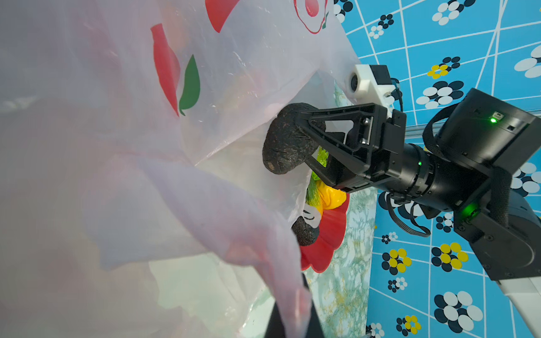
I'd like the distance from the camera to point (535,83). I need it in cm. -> 51.5 centimetres
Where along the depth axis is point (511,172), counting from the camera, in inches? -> 6.9 inches
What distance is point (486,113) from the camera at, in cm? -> 17.5 centimetres
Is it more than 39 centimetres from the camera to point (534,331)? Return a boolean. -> False
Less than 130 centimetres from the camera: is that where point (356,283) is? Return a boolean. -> True
